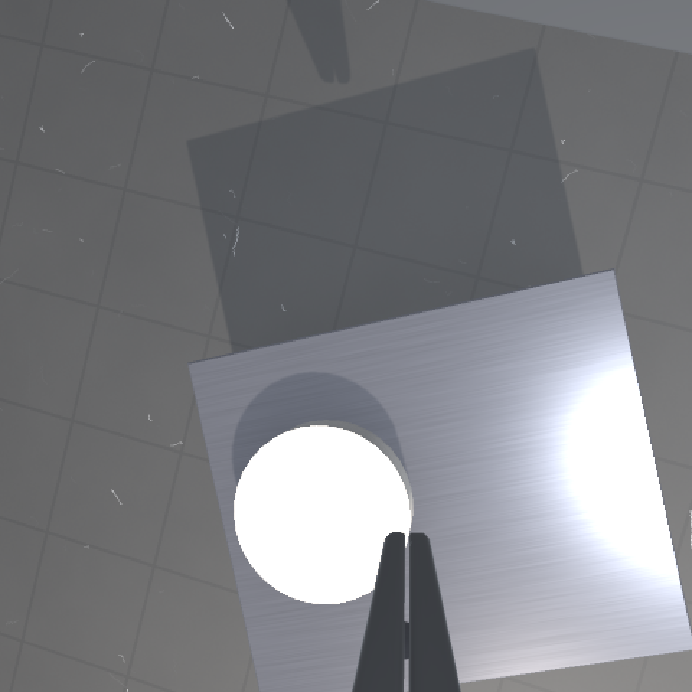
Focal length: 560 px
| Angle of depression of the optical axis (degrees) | 79 |
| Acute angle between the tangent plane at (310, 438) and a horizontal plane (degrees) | 0 |
